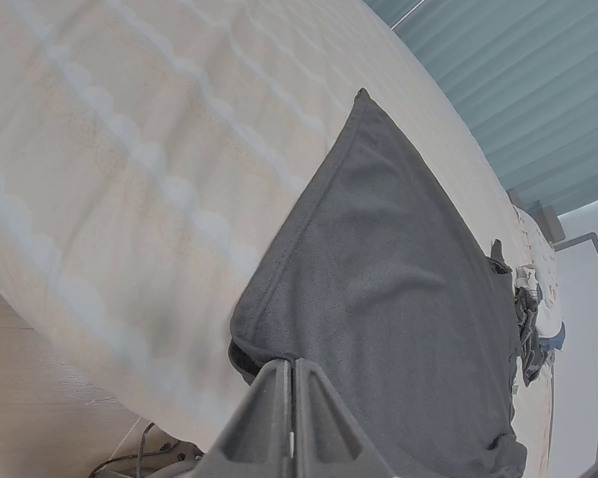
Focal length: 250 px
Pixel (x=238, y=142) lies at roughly 17.1 centimetres from the camera.
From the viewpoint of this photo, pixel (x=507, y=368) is 36.9 centimetres away.
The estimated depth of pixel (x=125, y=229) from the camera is 10.9 centimetres.
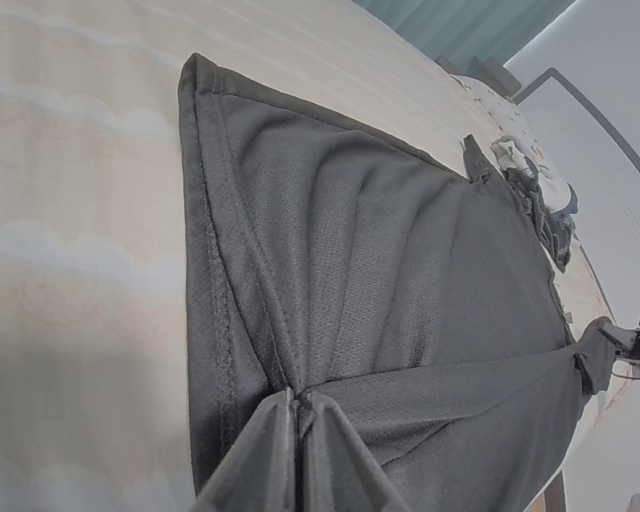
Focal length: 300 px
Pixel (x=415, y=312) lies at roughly 17.3 centimetres from the camera.
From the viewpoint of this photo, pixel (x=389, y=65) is 52.9 centimetres away.
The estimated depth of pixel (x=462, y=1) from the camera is 121.9 centimetres.
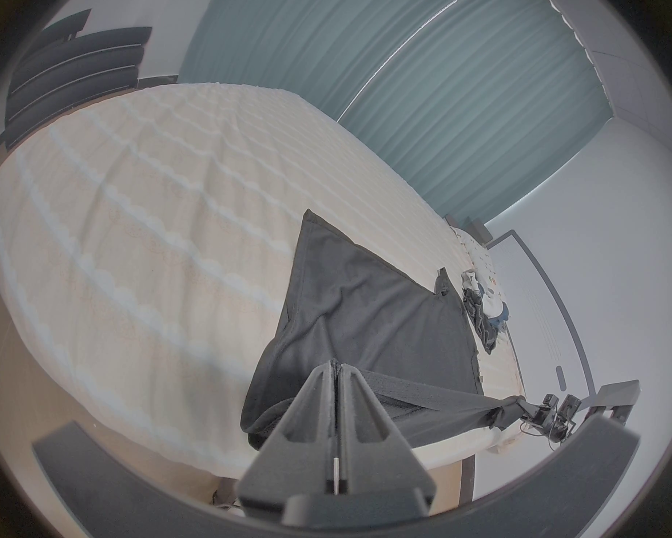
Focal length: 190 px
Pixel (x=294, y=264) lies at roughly 24.1 centimetres from the camera.
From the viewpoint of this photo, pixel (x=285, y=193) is 31.2 centimetres away.
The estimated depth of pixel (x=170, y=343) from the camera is 11.5 centimetres.
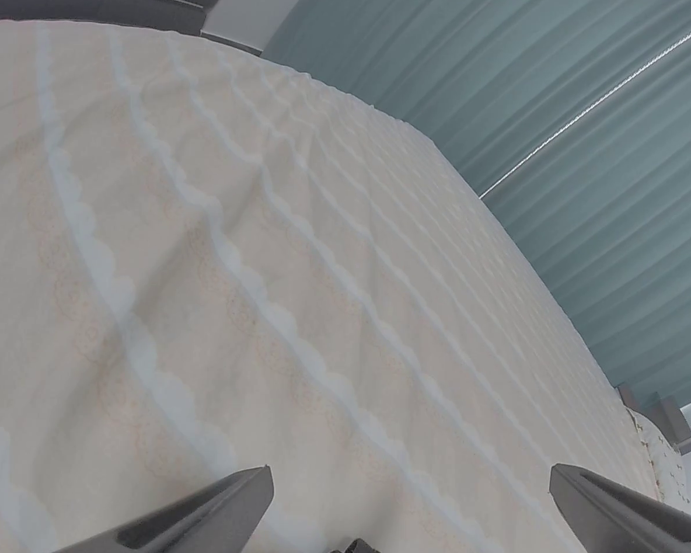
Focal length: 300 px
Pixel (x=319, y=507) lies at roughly 12.3 centimetres from the camera.
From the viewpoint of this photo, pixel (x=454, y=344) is 30.0 centimetres away.
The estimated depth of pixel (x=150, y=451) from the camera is 10.2 centimetres.
